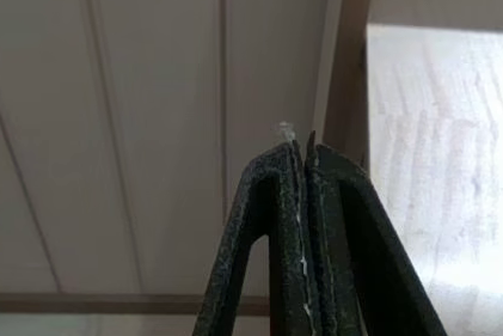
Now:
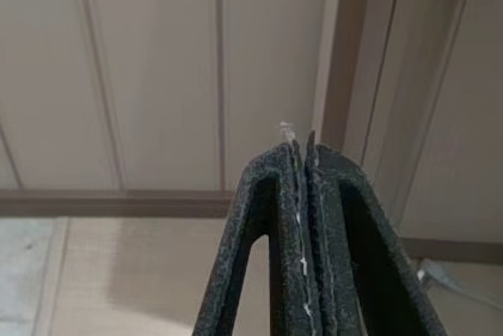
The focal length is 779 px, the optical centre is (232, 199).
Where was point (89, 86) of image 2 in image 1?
[120, 227]
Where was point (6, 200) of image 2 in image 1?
[48, 300]
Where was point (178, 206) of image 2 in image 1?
[189, 306]
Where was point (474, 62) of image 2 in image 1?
hidden
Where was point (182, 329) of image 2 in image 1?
out of view
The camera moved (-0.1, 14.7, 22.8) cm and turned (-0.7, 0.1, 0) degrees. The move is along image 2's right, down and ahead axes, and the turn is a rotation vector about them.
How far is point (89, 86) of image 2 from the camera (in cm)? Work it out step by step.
Same point in image 1: (120, 227)
Lens distortion: small
Without the rotation = (120, 227) rotated by (0.7, -0.1, 0) degrees = (119, 217)
Shift in y = 217 - 86 = 131 px
Pixels from centre = 217 - 199 = 18 px
Depth = (focal length × move down - pixels from centre × move ahead) / shift = (779 × 14.7 - 18 × 22.8) / 131 = (11451.3 - 410.4) / 131 = 11040.9 / 131 = 84.3 cm
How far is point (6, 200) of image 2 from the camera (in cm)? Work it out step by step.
Same point in image 1: (48, 300)
Lens distortion: small
Without the rotation = (48, 300) rotated by (0.7, -0.1, 0) degrees = (47, 290)
Shift in y = 290 - 200 = 90 px
Pixels from centre = 290 - 199 = 91 px
Depth = (focal length × move down - pixels from centre × move ahead) / shift = (779 × 14.7 - 91 × 22.8) / 90 = (11451.3 - 2074.8) / 90 = 9376.5 / 90 = 104.2 cm
